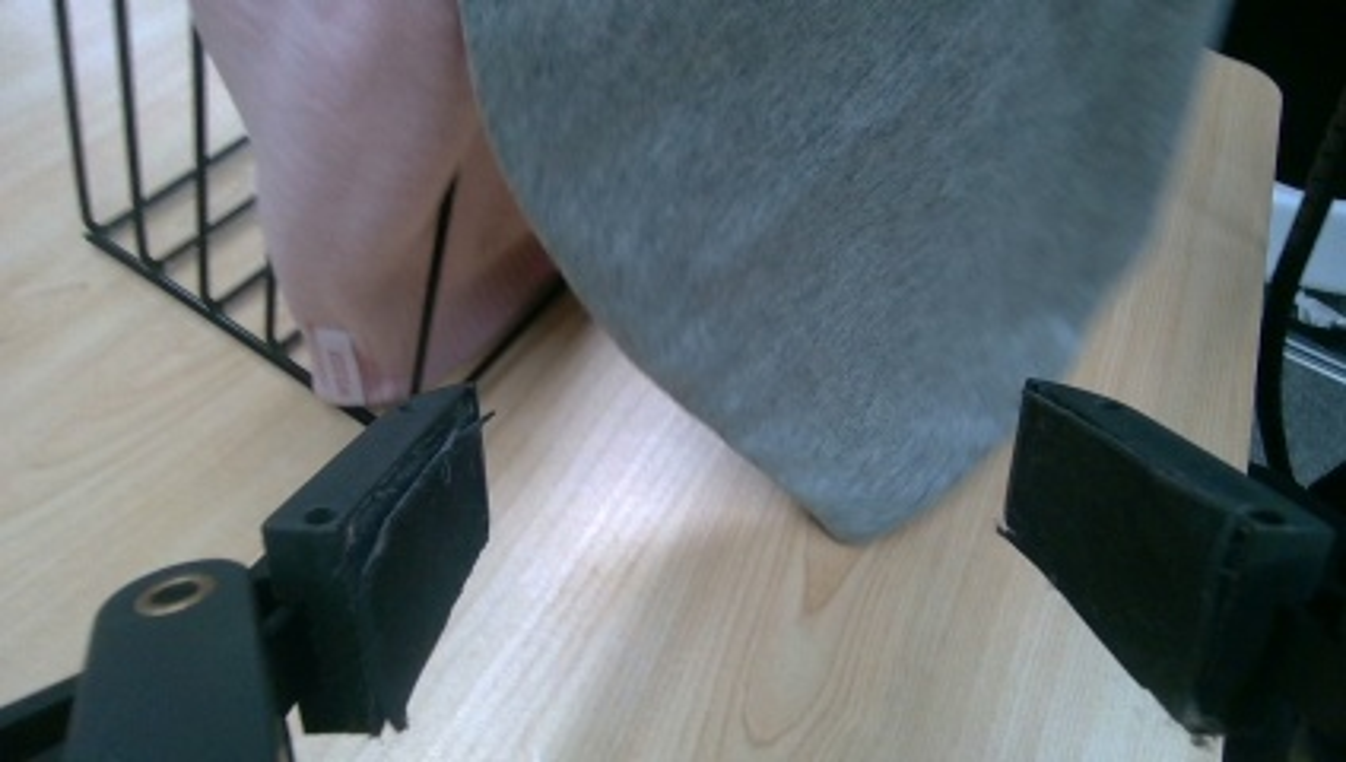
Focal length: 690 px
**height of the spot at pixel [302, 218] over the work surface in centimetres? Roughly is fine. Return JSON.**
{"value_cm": 9}

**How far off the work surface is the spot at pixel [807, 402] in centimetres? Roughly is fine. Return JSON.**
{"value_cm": 4}

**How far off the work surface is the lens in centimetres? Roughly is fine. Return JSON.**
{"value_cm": 22}

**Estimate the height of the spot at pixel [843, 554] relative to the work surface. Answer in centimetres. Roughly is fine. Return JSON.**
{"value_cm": 0}

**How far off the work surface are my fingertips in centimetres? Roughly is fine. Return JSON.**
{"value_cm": 12}

